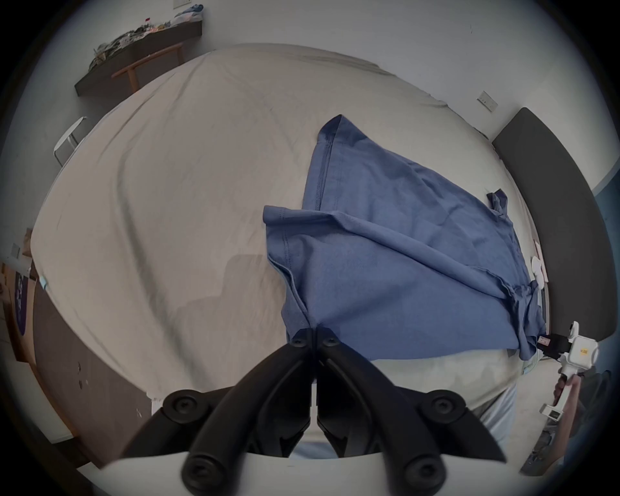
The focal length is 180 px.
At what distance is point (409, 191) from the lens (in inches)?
10.27

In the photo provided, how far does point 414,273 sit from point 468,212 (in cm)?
23.0

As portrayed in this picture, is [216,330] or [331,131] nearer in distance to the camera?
[216,330]

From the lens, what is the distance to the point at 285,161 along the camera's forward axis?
237mm

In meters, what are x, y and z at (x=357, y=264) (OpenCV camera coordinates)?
(0.048, 0.016, 0.183)

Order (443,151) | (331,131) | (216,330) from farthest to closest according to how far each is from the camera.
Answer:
(443,151) > (331,131) > (216,330)

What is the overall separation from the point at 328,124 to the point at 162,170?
286mm

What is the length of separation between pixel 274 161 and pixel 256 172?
3.3cm

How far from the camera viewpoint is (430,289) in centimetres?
19.9

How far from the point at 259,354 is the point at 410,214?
0.856ft

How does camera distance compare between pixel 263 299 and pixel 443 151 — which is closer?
pixel 263 299

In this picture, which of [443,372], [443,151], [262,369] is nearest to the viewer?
[262,369]

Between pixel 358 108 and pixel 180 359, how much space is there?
56.4 cm

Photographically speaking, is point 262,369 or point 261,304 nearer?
point 262,369

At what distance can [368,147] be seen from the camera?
0.897 feet

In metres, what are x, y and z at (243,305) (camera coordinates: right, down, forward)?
(-0.063, 0.053, 0.161)

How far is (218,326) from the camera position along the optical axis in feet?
0.487

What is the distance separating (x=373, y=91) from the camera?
44.7 cm

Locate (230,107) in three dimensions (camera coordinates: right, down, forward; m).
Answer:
(-0.161, -0.282, 0.274)

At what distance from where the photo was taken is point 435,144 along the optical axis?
0.380m

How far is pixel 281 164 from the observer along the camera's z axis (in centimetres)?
23.3

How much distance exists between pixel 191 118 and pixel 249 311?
36.7 cm

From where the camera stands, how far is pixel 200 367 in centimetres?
12.9
